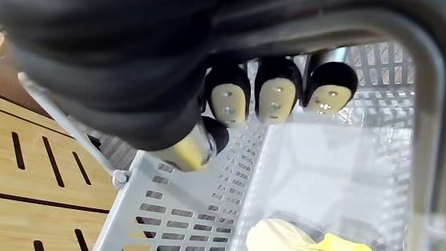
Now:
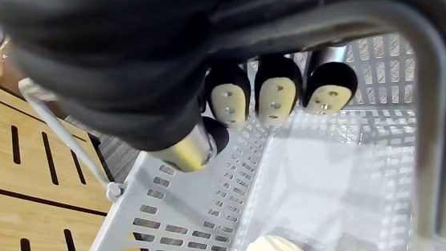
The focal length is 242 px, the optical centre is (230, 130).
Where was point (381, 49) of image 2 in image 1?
hidden
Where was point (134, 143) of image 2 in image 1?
on the gripper
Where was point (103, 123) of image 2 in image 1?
on the gripper
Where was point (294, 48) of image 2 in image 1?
on the gripper
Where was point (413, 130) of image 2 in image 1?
hidden
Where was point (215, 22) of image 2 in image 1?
on the gripper
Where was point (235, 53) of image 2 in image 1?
on the gripper
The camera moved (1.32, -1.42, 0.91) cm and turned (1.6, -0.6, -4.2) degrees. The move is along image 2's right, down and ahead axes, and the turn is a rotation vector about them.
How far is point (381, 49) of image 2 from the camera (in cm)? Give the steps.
Match in image 1: hidden, so can't triangulate
Depth ≈ 23.5 cm
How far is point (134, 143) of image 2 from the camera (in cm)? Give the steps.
Match in image 1: it moves with the camera, so can't triangulate
Depth ≈ 8.1 cm
